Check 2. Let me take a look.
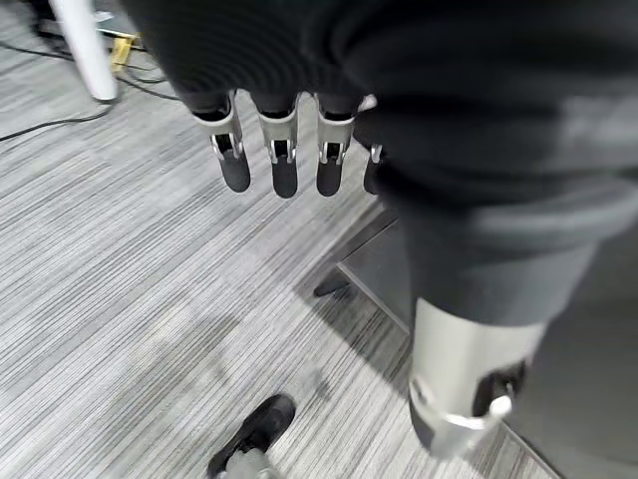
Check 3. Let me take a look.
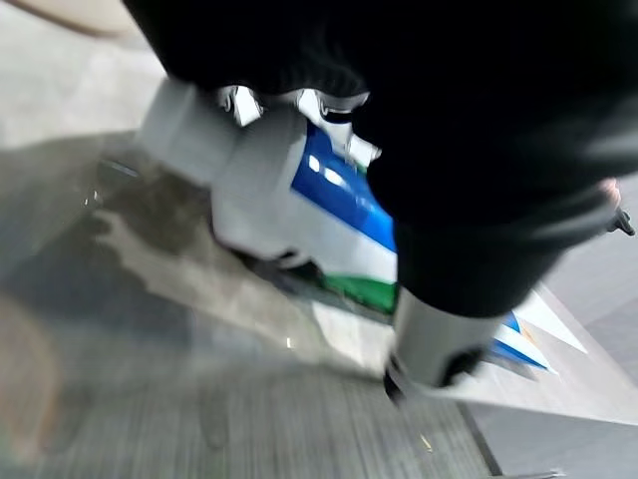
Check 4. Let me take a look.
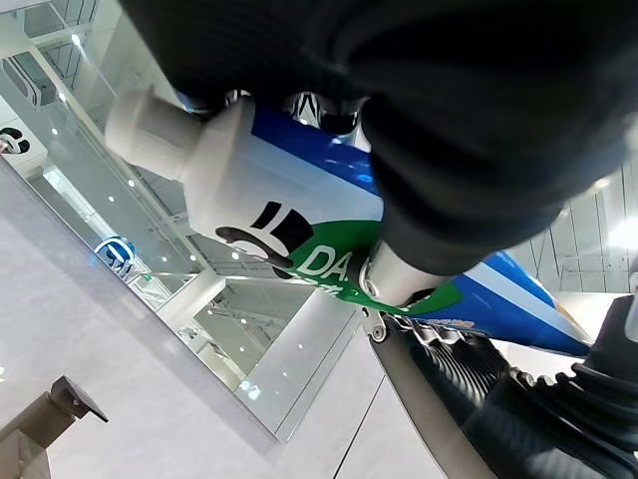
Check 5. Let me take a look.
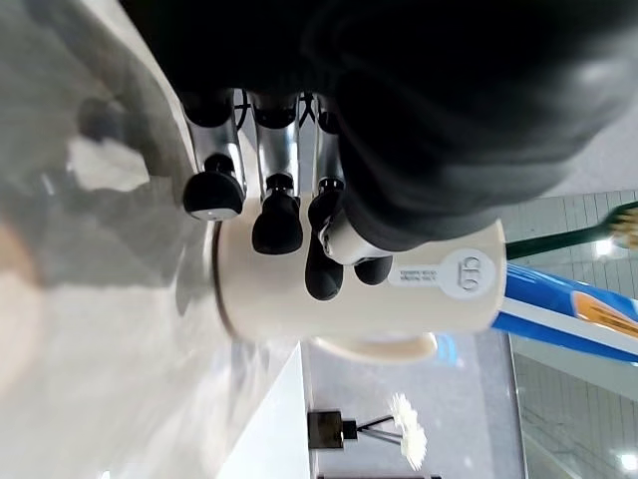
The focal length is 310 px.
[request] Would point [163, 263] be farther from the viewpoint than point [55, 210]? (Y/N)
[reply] Y
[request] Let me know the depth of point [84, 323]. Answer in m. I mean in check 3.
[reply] 0.099
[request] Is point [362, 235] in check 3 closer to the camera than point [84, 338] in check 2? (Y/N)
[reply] Y
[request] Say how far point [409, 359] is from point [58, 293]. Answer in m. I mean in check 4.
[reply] 0.460
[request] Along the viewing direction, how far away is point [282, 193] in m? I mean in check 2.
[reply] 0.192
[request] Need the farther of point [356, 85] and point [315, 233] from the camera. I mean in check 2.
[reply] point [315, 233]
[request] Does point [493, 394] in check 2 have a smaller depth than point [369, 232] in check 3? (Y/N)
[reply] Y
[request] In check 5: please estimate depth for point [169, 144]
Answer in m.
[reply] 0.119
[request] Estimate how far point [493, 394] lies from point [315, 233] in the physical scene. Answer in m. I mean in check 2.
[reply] 0.650
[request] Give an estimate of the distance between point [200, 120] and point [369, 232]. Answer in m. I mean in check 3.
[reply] 0.082
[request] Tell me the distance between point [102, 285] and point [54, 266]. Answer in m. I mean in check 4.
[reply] 0.058
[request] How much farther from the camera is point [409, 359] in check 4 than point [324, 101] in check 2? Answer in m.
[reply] 0.043
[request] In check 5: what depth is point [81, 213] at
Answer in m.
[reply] 0.078
